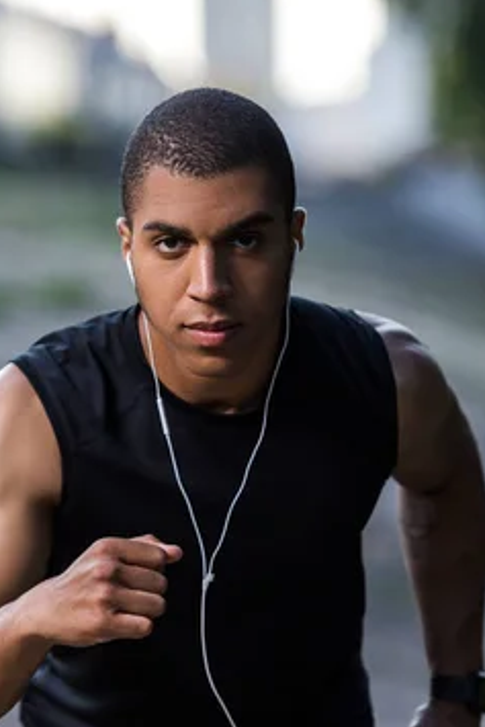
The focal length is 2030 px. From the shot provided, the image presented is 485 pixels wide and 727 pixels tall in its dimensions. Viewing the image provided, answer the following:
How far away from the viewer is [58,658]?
111 inches

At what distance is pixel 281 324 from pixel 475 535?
21.3 inches

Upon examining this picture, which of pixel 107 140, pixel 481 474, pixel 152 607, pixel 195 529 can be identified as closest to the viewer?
pixel 152 607

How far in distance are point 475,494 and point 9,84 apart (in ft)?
130

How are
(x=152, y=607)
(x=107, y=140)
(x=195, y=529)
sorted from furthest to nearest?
(x=107, y=140) → (x=195, y=529) → (x=152, y=607)

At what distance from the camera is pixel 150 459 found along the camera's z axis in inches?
102

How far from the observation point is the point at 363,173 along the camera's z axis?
42.6 m

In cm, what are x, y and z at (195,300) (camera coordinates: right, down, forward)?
(-6, -8, 247)

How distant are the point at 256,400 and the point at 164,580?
0.50m

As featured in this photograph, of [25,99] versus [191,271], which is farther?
[25,99]

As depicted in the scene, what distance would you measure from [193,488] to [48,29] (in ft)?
139

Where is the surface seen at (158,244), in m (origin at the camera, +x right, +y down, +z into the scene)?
(-0.10, -0.15, 2.50)

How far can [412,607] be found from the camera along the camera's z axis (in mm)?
9453

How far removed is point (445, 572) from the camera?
3083 mm

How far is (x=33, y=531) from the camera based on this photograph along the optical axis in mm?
2552

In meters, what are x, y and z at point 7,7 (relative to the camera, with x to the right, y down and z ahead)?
(-5.05, -7.64, 43.63)

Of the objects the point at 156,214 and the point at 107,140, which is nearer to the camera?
the point at 156,214

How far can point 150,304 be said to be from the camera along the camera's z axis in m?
2.52

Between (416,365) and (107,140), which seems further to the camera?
(107,140)

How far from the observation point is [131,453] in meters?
2.58

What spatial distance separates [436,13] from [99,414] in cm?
1863

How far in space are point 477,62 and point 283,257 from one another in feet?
60.1

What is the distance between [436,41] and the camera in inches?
811
